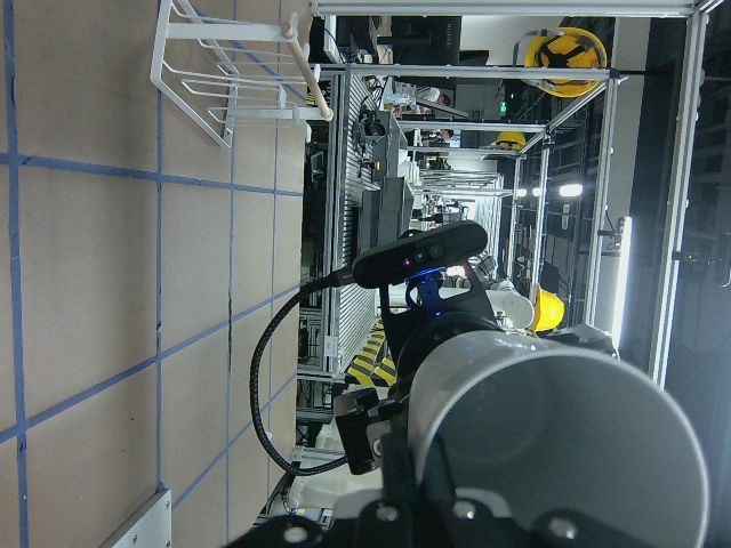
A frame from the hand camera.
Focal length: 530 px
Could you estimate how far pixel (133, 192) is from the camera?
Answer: 0.627 m
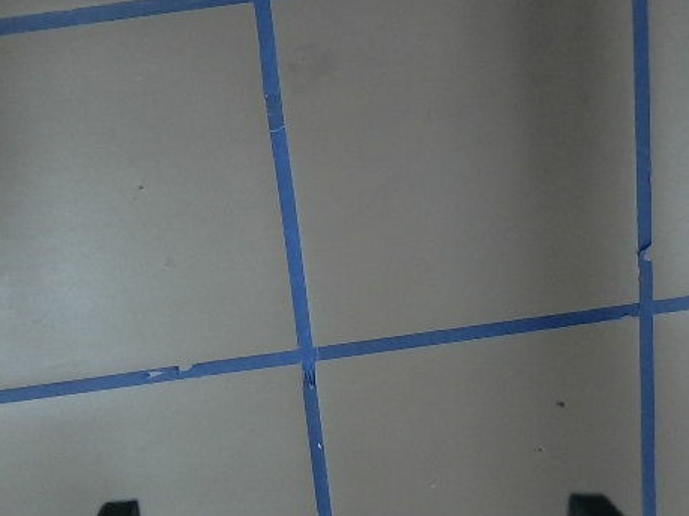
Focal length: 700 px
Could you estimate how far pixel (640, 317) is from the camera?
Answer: 0.502 m
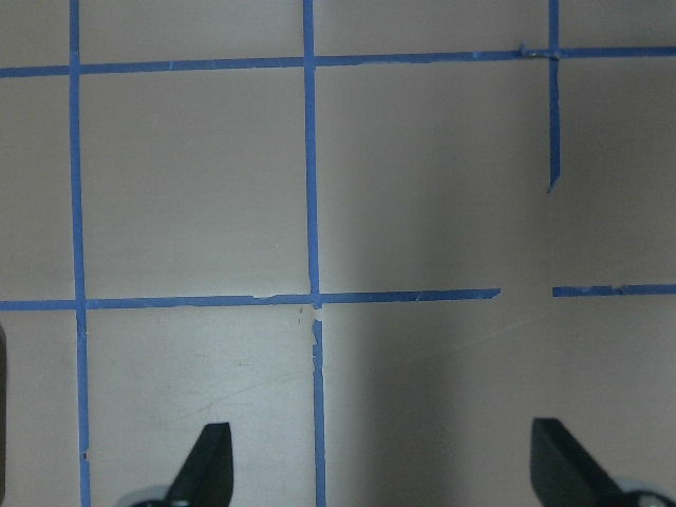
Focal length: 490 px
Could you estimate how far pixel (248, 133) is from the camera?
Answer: 0.494 m
